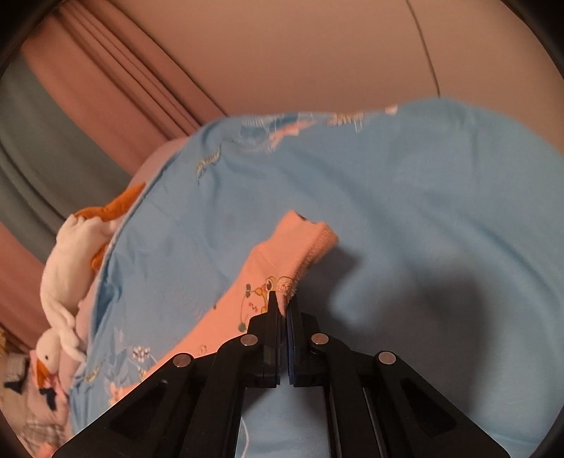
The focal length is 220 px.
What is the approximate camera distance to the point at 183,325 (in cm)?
23.6

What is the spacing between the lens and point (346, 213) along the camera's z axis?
19.1 cm

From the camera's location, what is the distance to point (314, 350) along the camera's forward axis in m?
0.074

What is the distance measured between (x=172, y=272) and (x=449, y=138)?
430mm

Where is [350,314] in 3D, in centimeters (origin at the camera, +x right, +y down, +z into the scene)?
(4.8, 5.0, 14.0)

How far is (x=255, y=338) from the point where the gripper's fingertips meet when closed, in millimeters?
53

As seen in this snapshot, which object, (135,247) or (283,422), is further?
(135,247)

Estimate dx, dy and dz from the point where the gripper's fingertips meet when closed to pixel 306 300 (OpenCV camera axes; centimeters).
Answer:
(1.9, 0.9, 3.6)

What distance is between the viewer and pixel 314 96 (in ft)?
2.455

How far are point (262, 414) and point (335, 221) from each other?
17.6cm

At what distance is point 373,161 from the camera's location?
0.676 ft

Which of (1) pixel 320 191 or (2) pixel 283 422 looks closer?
(2) pixel 283 422

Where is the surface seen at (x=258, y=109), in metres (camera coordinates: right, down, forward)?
(-0.124, -0.716, 1.016)

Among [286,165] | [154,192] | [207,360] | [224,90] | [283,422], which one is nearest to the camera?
[207,360]

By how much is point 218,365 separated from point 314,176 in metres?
0.227

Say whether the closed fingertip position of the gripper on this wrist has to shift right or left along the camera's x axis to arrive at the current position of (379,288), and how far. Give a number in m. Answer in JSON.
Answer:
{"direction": "right", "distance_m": 0.067}

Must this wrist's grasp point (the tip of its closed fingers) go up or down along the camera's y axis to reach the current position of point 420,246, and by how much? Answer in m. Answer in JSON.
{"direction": "up", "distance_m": 0.034}

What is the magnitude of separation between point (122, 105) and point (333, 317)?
1.417 m

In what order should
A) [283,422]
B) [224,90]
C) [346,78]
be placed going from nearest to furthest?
[283,422] → [346,78] → [224,90]

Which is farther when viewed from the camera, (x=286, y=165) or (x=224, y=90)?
(x=224, y=90)

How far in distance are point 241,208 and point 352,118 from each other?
227 mm

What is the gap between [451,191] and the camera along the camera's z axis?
13.5 centimetres

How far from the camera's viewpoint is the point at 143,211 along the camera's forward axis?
0.470 meters

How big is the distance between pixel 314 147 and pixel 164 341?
1.114ft

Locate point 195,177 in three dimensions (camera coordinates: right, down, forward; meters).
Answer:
(-0.197, -0.148, 0.454)

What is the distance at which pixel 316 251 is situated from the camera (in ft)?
0.409

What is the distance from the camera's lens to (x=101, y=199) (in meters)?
0.903
